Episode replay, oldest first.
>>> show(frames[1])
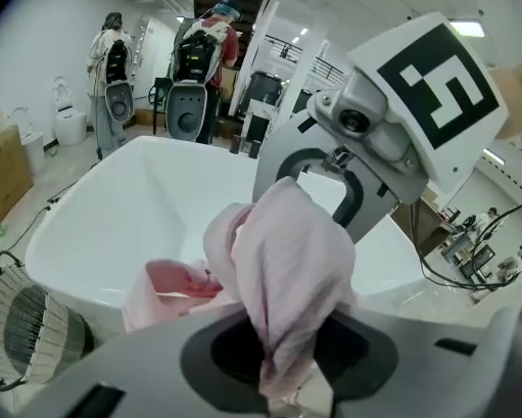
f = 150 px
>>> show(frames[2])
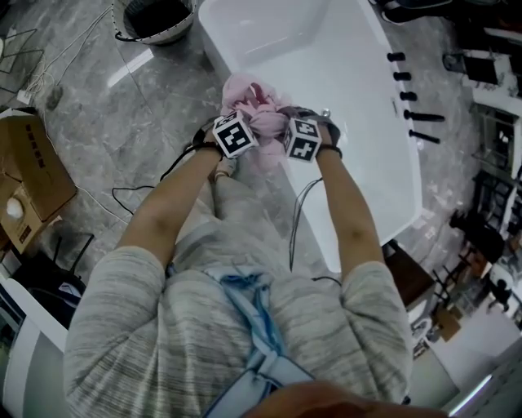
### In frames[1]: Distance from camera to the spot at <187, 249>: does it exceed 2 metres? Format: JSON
{"result": false}

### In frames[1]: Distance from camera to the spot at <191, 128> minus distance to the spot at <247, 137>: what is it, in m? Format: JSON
{"result_m": -1.28}

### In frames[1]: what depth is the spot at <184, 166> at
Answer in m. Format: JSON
{"result_m": 0.73}

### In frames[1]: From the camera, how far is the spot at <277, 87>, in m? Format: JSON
{"result_m": 2.51}

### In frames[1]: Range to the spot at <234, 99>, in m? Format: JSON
{"result_m": 2.62}

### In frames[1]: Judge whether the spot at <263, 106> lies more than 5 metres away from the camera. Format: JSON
{"result": false}

